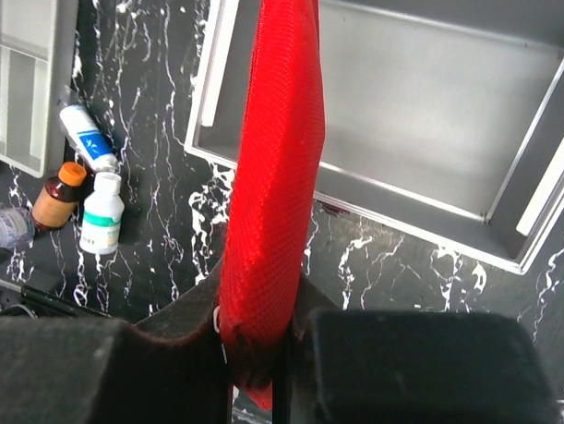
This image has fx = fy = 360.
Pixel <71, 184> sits 0.458 meters from the camera.
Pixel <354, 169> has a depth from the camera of 0.359 meters.
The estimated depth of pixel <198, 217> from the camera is 0.437 meters.
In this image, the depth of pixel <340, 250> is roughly 0.383 meters.
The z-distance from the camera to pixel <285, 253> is 0.078 meters.
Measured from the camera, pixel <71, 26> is 0.436 meters away.
